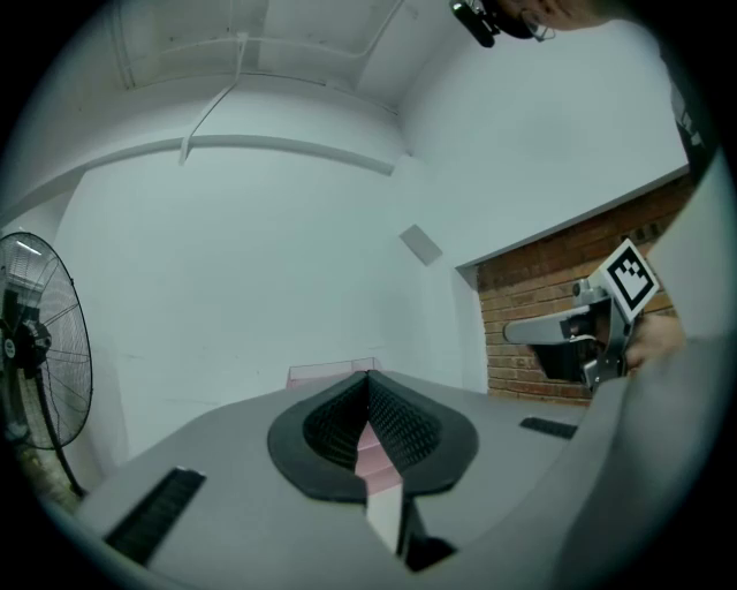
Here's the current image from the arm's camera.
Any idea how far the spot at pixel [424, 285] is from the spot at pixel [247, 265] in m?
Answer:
About 0.840 metres.
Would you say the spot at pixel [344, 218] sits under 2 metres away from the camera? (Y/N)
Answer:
Y.
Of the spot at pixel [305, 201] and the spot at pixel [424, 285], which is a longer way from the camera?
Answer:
The spot at pixel [424, 285].
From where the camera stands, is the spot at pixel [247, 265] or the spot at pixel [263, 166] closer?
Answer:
The spot at pixel [247, 265].
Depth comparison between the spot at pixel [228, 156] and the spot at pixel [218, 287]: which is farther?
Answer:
The spot at pixel [228, 156].
